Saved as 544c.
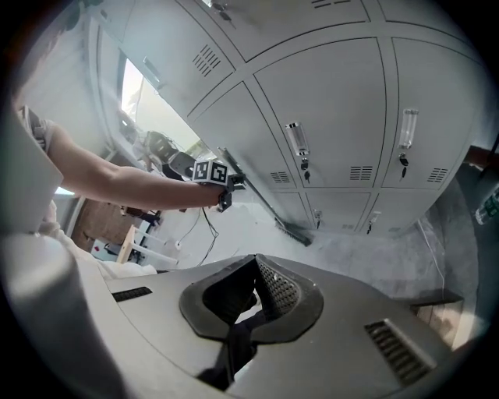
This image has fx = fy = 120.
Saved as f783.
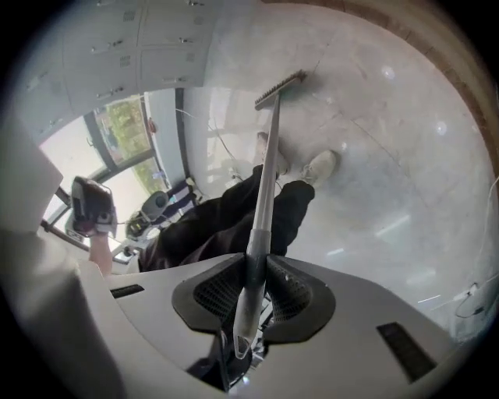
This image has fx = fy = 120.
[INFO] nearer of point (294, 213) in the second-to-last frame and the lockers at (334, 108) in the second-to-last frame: The lockers at (334, 108) in the second-to-last frame
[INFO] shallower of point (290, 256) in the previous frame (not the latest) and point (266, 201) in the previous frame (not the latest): Point (266, 201) in the previous frame (not the latest)
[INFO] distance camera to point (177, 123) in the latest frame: 112.4 centimetres
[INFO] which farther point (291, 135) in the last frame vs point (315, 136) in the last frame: Point (291, 135) in the last frame
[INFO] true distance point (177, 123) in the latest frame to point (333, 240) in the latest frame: 188.6 centimetres
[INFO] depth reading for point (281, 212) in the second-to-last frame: 73.8 centimetres
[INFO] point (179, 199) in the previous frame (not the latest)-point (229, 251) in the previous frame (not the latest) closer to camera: Point (179, 199) in the previous frame (not the latest)
